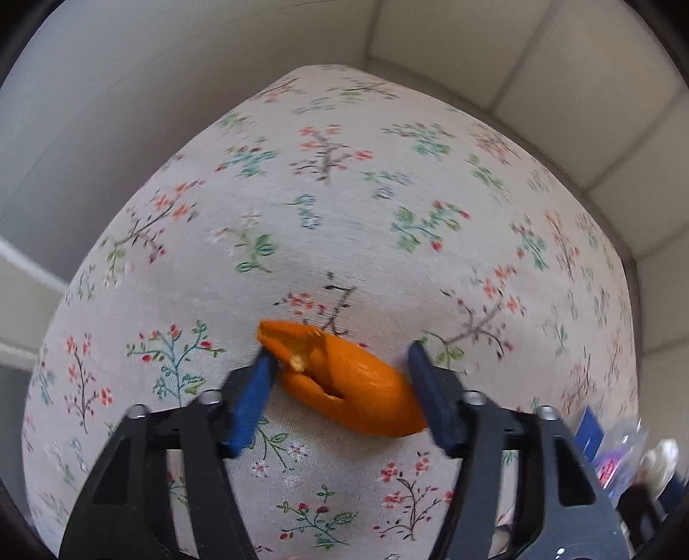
* **the surface at (496,249) / the surface at (233,460) distance (mm):** 186
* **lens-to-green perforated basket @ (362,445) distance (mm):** Not in view
* **the floral tablecloth @ (327,172) distance from lens (mm):** 148
